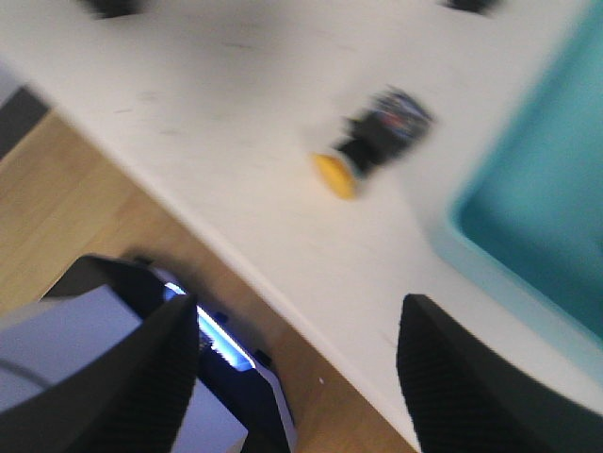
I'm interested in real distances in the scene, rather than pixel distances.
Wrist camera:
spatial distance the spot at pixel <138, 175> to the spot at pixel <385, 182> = 0.180 m
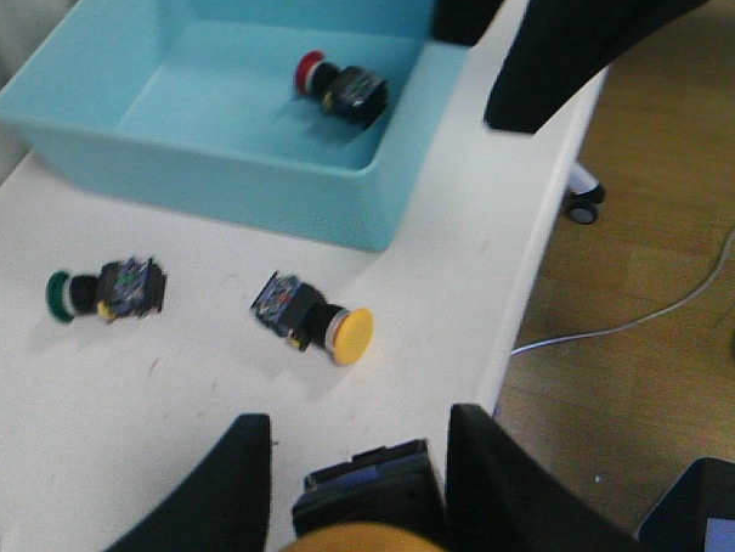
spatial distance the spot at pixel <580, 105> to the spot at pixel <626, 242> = 0.936 m
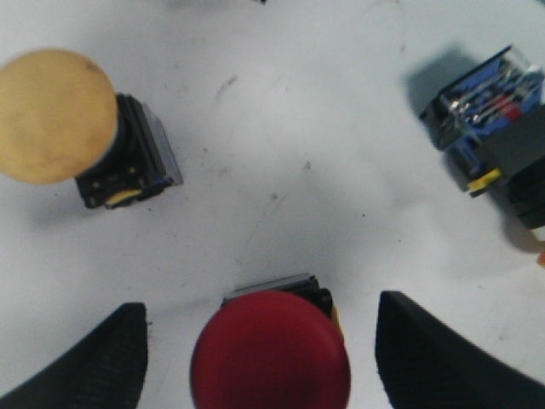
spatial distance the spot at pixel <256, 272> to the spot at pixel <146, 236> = 0.050 m
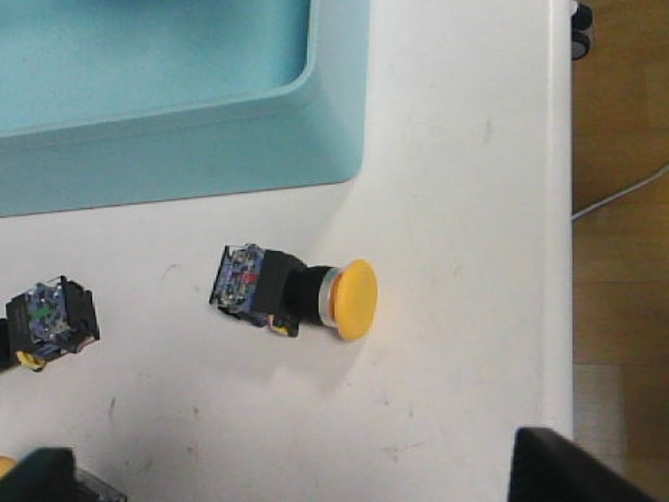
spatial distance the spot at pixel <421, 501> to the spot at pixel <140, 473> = 0.145 m
